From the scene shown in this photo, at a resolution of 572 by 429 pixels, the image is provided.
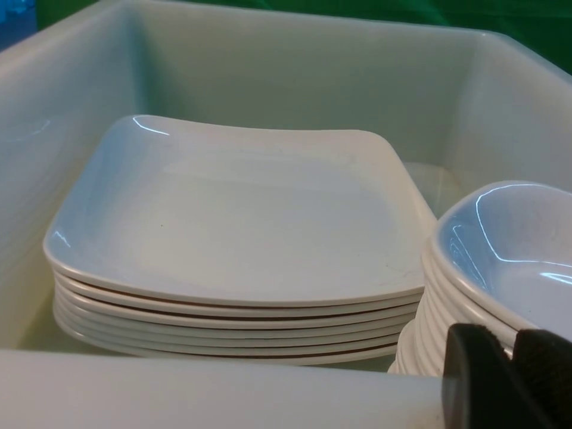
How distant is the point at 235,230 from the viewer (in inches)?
13.31

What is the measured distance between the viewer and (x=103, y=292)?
0.917 feet

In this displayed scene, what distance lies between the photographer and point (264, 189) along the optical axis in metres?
0.389

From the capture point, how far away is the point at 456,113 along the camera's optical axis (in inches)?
21.72

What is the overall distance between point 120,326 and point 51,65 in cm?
18.3

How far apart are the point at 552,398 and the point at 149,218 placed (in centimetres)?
28.5

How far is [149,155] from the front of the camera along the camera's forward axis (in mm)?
409

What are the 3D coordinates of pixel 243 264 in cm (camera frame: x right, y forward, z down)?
(-2.4, 30.8, 2.9)

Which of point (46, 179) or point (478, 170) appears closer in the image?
point (46, 179)

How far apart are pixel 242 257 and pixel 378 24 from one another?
1.055ft

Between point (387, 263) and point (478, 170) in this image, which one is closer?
point (387, 263)

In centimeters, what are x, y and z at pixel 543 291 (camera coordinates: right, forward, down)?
(10.9, 22.4, 3.2)

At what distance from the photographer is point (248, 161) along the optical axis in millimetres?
428

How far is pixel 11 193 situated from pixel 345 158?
240mm

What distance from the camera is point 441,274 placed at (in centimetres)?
18.5

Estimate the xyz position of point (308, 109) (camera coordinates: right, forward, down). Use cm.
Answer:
(2.4, 56.2, -11.0)

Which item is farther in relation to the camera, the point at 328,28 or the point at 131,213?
the point at 328,28

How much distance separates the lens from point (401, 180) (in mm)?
393

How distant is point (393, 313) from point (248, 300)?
82 mm

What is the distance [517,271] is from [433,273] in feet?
0.219

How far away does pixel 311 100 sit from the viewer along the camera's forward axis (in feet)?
1.831
